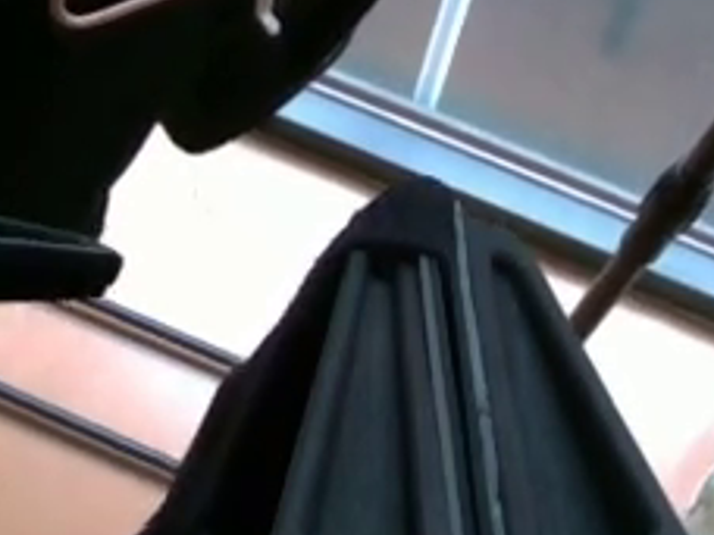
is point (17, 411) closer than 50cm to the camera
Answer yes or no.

no

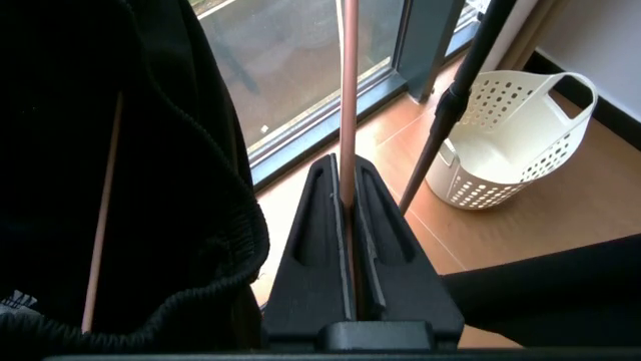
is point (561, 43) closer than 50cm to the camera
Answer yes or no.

no

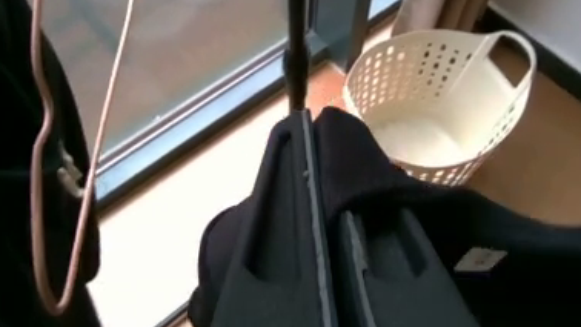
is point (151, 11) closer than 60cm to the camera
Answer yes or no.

no

